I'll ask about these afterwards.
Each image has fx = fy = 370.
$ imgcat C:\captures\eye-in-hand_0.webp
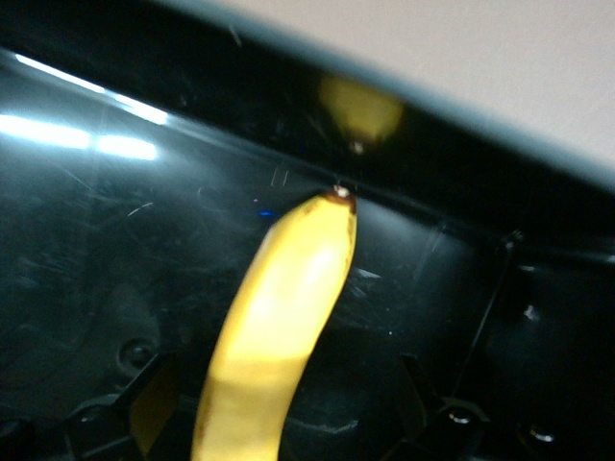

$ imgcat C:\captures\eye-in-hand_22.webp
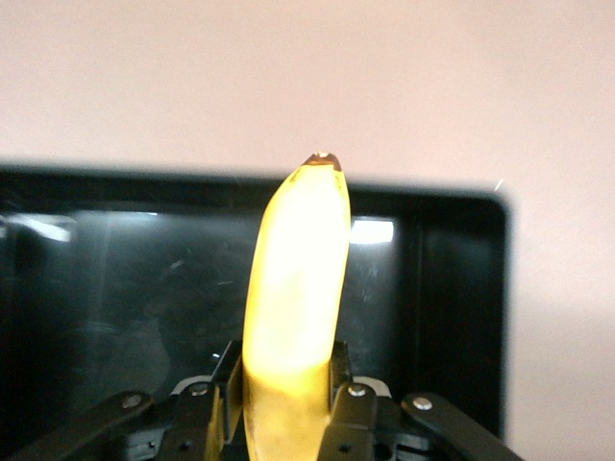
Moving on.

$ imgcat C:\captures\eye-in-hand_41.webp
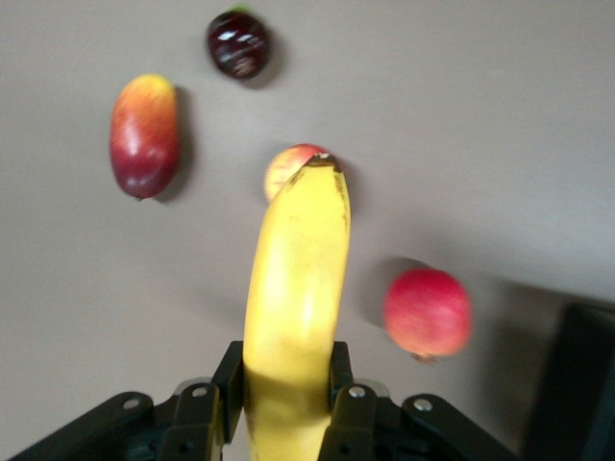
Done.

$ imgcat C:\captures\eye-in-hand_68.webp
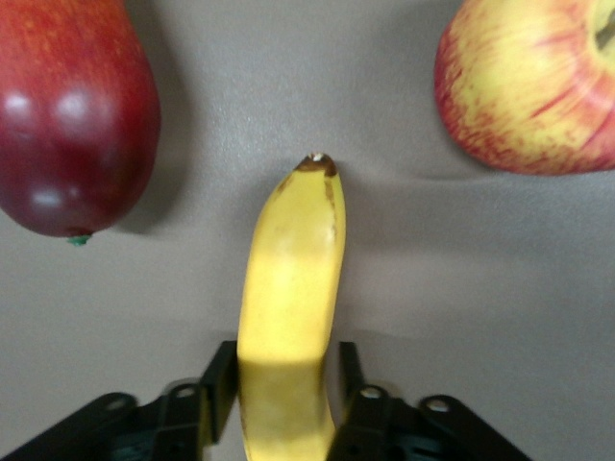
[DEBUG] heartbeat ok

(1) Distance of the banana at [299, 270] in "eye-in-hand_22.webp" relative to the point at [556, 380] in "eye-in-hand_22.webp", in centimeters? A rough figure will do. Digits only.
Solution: 28
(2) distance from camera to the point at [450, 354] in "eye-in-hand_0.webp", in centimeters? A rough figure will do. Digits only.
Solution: 18
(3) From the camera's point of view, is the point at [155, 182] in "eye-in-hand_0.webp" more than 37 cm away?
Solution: No.
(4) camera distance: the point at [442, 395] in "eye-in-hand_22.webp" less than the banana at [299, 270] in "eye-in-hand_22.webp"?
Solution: No.
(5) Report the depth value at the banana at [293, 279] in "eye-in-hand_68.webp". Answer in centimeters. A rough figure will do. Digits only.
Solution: 14
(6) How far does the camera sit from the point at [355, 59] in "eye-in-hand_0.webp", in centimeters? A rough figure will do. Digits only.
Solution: 7
